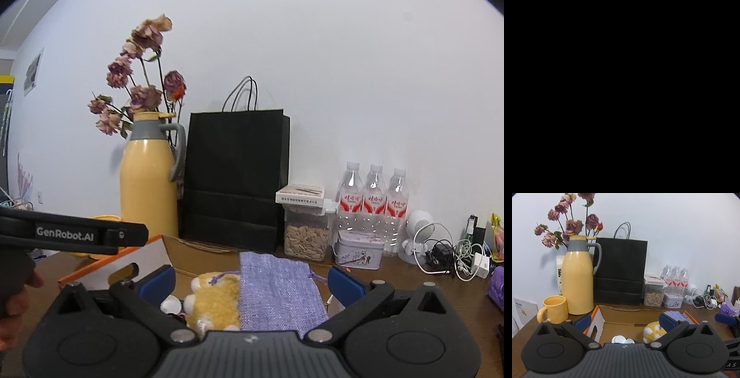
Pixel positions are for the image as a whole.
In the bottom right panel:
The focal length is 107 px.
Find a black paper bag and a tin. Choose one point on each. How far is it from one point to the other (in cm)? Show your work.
Black paper bag: at (620, 272), depth ≈ 50.8 cm
Tin: at (673, 301), depth ≈ 53.0 cm
Gap in the image plane ≈ 31.7 cm
Depth gap = 53.0 - 50.8 = 2.2 cm
Straight-line distance = √(gap in the image plane² + depth gap²) = √(31.7² + 2.2²) = 31.8 cm
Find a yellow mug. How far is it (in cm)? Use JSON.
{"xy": [555, 309], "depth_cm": 29.7}
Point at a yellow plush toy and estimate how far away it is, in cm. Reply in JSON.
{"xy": [652, 332], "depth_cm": 23.5}
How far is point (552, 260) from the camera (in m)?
0.576
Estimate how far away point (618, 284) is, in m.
0.520
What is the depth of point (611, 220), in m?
0.524
